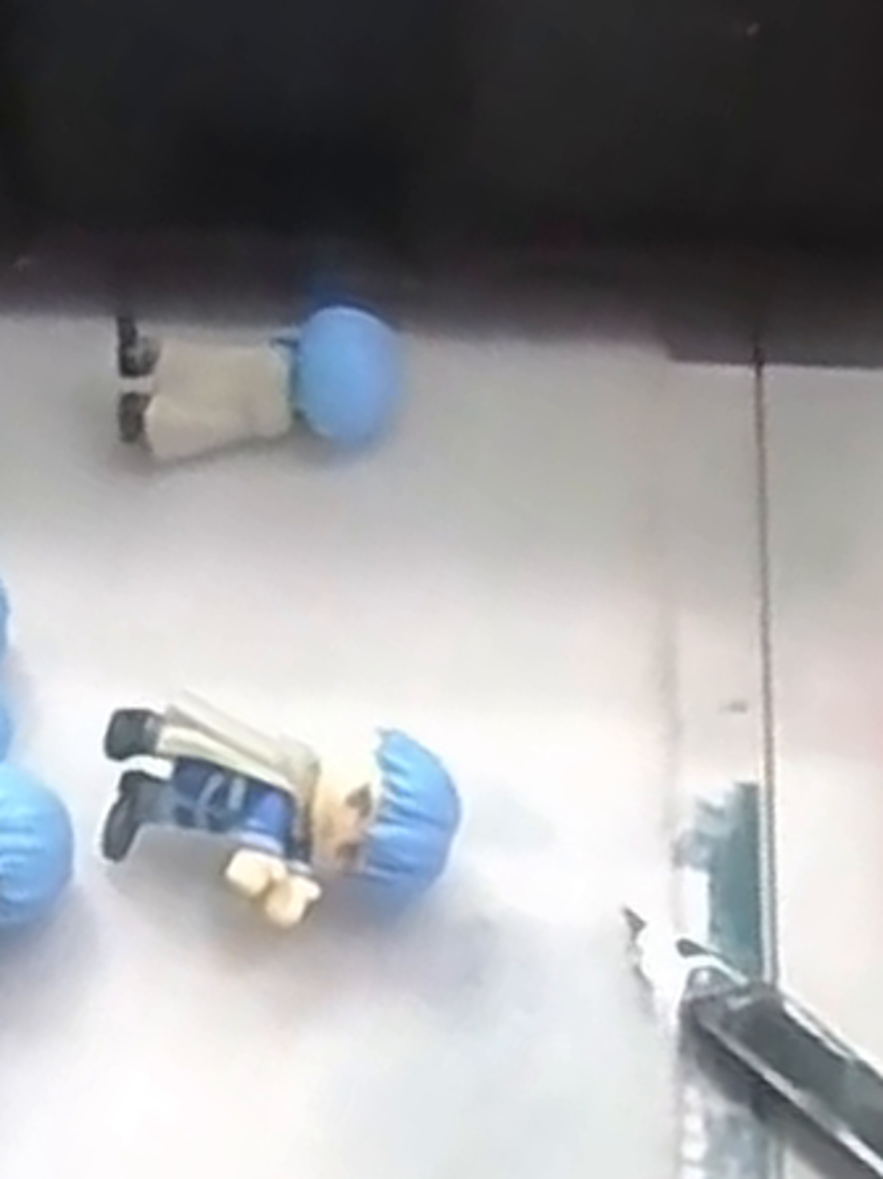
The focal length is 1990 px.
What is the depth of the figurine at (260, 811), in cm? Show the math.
Edge pixels: (102, 749), (461, 806)
Real size ≈ 6.5 cm
Apparent size = √((461 − 102)² + (806 − 749)²) = 363 px
Depth = focal length × real size ÷ apparent size = 1990 × 6.5 ÷ 363 = 35.6 cm
